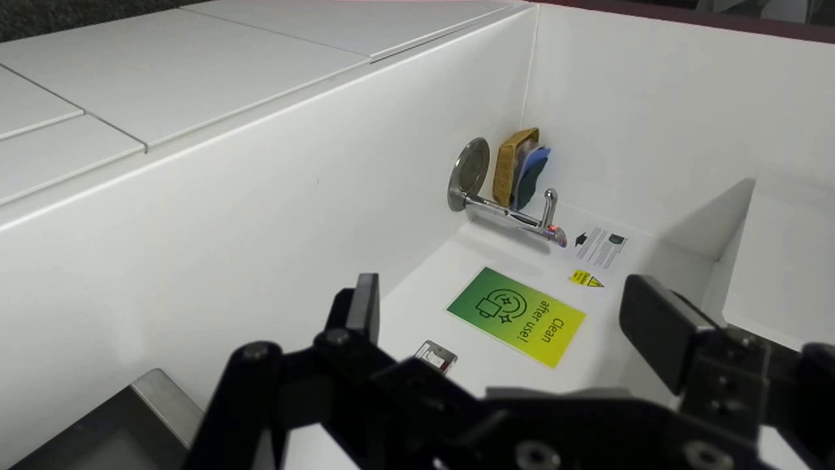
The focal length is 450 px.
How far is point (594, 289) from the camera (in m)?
1.19
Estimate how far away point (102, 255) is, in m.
0.53
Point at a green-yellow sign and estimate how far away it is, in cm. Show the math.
Pixel: (500, 305)
Edge pixels: (468, 286), (570, 342)
Span in pixels = √((570 - 468)² + (342 - 286)²) = 116 px
Physical span ≈ 28.6 cm
Depth = focal length × physical span / span in pixels = 450 × 28.6 / 116 = 110.9 cm
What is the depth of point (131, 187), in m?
0.53
